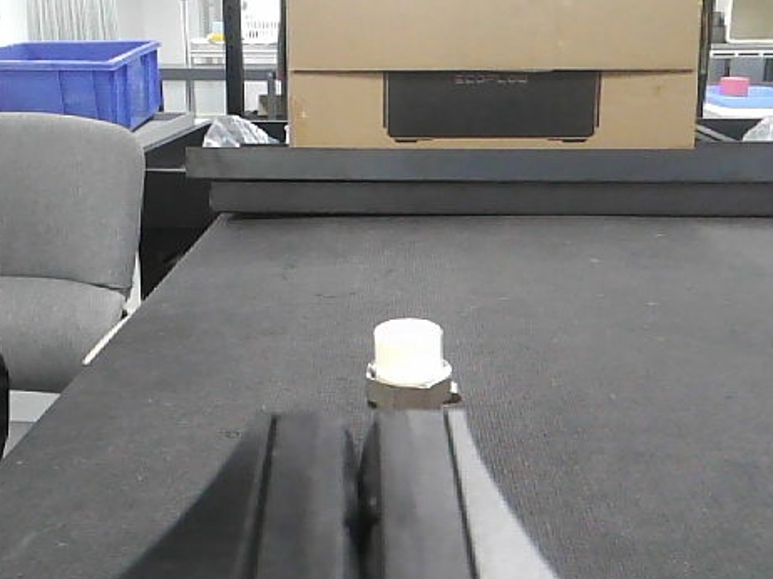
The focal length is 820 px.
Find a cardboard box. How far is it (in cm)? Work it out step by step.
Position in the image: (465, 49)
Endpoints: (288, 49), (698, 49)
Apparent span = 698 - 288 = 410 px
True span ≈ 45.0 cm
Depth = focal length × true span / apparent span = 820 × 45.0 / 410 = 90.0 cm
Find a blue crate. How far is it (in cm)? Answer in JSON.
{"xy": [86, 79], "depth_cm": 154.4}
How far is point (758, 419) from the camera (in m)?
0.483
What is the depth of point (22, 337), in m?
1.174
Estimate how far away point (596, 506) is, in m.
0.402
